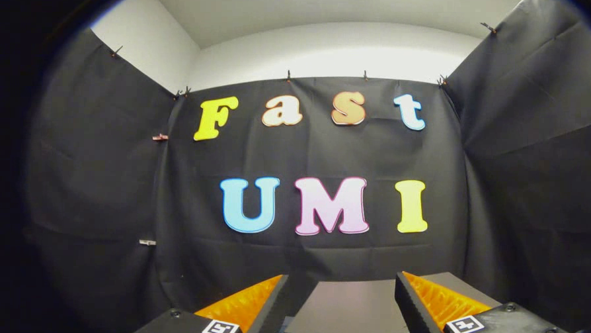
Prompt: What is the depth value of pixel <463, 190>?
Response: Close to 0.853 m.

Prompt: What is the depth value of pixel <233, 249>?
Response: Close to 1.022 m.

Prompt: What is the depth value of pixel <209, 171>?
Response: Close to 1.197 m.

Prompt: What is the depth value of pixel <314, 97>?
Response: Close to 1.255 m.

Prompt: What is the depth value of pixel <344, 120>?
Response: Close to 1.163 m.

